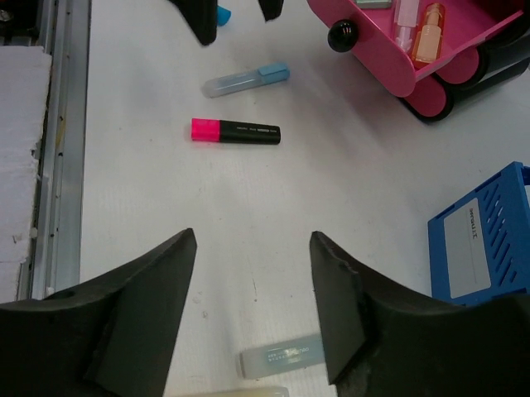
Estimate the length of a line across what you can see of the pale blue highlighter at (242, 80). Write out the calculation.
Physical size ~ 12.1 cm
Opposite edges: (203, 91), (289, 69)
Apparent size = sqrt((289 - 203)**2 + (91 - 69)**2) = 89 px
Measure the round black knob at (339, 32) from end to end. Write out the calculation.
Physical size ~ 2.9 cm
Opposite edges: (332, 25), (353, 46)
Apparent size = sqrt((353 - 332)**2 + (46 - 25)**2) = 30 px
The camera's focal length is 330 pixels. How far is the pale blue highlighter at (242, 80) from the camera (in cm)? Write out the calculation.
Distance from the camera = focal length * physical size / apparent size = 330 * 12.1 / 89 = 44.9 cm
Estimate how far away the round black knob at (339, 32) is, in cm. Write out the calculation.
Distance from the camera = focal length * physical size / apparent size = 330 * 2.9 / 30 = 31.9 cm
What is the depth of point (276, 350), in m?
0.285
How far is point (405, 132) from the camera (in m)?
0.439
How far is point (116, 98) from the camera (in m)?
0.388
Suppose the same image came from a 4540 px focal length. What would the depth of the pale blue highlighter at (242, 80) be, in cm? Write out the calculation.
Distance from the camera = focal length * physical size / apparent size = 4540 * 12.1 / 89 = 617.2 cm
